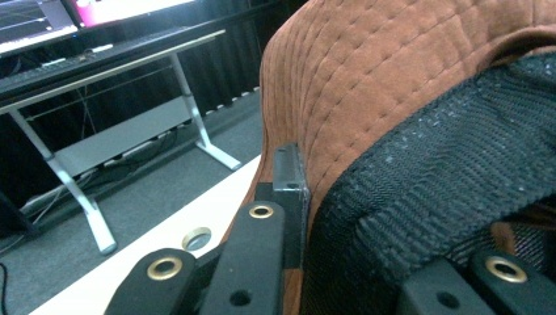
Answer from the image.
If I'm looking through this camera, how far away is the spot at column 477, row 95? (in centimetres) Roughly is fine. The depth is 7 cm.
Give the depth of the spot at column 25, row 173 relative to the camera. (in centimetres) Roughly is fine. It's roughly 156 cm from the lens.
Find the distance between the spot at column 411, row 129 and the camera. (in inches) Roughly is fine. Estimated at 3 in.
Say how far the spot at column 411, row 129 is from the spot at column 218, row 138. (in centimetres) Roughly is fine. Around 201 cm.
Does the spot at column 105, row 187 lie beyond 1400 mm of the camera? yes
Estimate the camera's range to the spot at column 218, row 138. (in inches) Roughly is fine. Around 80 in.
